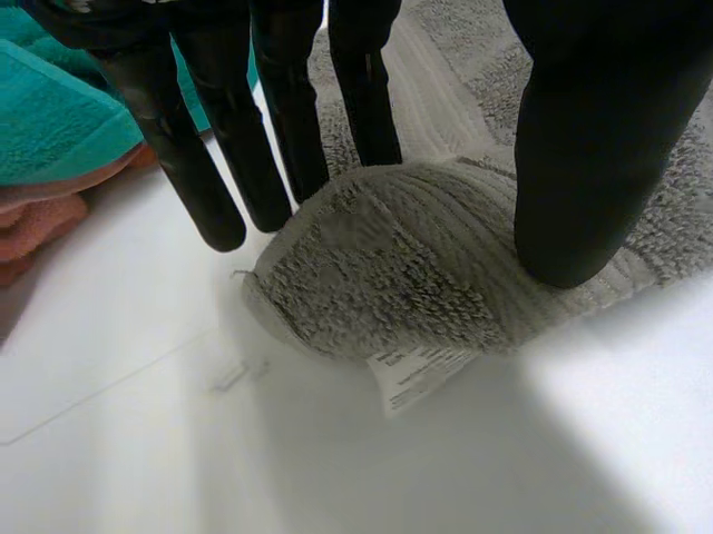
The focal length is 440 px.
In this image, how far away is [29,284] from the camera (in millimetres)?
249

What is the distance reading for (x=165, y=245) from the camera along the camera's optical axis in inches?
9.23

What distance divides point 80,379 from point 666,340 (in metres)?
0.228

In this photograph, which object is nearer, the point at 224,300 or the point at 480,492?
the point at 480,492

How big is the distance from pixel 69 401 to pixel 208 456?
0.267 ft

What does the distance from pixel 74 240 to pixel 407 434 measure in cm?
24.3

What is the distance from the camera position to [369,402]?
0.467 feet

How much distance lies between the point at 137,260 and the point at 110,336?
47mm

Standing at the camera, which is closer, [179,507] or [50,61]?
[179,507]

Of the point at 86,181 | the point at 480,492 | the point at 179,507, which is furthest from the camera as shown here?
the point at 86,181

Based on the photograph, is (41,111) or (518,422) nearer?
(518,422)

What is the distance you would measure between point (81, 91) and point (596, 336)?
0.269 metres

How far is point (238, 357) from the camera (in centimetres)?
17.4

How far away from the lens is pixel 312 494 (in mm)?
134

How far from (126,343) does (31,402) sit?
4.8 centimetres

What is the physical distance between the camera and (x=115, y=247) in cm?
25.0

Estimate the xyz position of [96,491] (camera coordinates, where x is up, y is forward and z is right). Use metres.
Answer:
(-0.082, 0.160, -0.097)

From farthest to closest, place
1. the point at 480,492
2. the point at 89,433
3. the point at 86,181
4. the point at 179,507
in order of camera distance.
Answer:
the point at 86,181 > the point at 89,433 > the point at 179,507 > the point at 480,492

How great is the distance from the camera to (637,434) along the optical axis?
12.0 cm

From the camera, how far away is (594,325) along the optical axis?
0.453ft

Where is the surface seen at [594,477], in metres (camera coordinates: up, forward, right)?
(-0.055, 0.116, 0.063)

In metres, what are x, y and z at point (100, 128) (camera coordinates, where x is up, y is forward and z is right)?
(0.076, 0.230, -0.136)

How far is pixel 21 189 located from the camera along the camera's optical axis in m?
0.224
